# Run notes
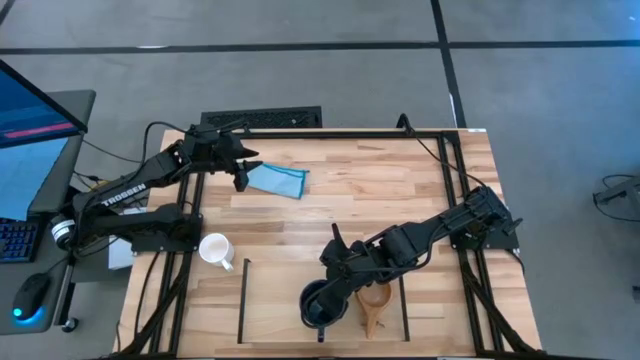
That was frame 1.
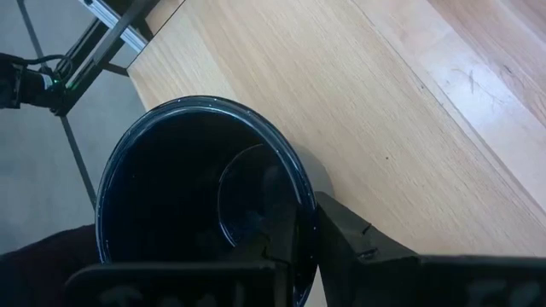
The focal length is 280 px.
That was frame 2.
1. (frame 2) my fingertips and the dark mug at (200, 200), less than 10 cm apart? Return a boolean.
True
